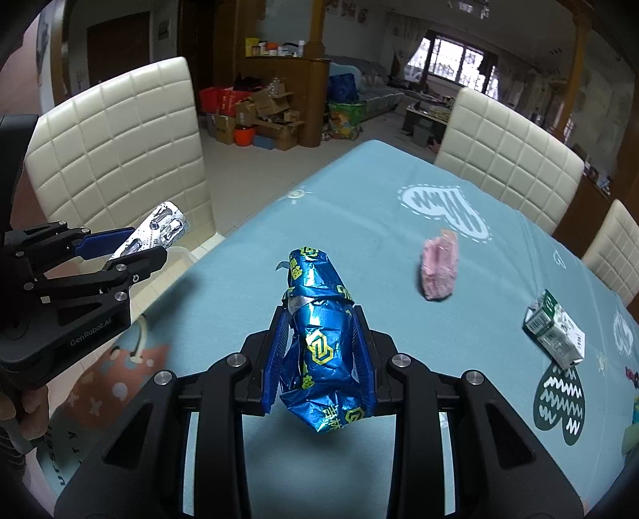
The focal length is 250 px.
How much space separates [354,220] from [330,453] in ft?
0.817

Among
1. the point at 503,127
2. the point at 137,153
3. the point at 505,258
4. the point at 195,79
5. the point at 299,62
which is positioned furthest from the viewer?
the point at 195,79

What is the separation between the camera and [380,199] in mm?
337

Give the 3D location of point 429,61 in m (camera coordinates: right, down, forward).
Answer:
(2.384, -4.195, 3.653)

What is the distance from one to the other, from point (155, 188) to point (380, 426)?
0.568 m

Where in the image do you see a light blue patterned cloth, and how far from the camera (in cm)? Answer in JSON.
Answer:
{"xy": [360, 207], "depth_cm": 31.8}

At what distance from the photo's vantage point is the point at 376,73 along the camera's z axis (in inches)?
148.04

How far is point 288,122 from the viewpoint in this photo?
1924 mm

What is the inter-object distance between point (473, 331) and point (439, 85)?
5.860 m

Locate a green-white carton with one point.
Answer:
(555, 335)

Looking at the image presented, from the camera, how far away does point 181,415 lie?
0.057 meters

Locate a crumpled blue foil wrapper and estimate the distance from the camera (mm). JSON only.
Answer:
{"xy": [320, 339], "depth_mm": 87}

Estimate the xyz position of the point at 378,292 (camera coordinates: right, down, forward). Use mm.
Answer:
(57, 34, 231)

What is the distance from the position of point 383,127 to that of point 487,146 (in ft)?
9.313

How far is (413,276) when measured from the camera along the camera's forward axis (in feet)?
0.817

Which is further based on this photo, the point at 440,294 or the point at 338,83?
the point at 338,83

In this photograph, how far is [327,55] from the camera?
107.90 inches

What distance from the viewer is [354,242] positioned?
27.3 cm

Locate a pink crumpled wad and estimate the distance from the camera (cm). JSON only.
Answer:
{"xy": [439, 271], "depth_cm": 21.8}

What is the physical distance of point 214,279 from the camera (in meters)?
0.221

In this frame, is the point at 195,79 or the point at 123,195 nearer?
the point at 123,195
